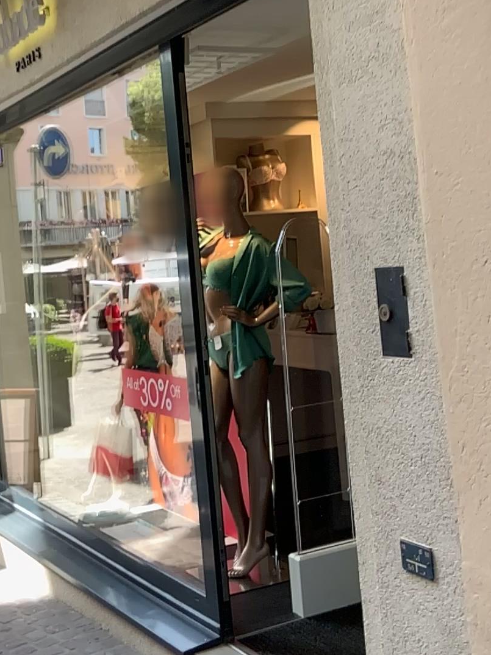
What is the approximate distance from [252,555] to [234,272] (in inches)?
47.7

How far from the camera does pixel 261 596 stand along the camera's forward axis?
12.7ft

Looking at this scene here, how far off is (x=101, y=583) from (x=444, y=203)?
3.07 meters

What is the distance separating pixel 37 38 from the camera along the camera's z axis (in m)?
3.92

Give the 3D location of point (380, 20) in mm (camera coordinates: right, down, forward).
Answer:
(303, -688, 2175)

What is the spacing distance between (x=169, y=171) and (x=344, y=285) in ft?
4.43

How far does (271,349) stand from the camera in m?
4.19

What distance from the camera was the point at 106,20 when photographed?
11.5ft

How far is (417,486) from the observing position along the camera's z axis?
228cm

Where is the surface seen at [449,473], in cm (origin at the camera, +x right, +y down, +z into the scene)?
(44, 31, 218)

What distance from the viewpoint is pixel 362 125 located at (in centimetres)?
229

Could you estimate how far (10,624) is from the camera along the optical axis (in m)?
4.31

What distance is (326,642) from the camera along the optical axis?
3.50 metres

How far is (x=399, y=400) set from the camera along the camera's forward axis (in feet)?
7.56

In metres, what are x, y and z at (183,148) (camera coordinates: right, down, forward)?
(-0.23, -0.67, 3.63)
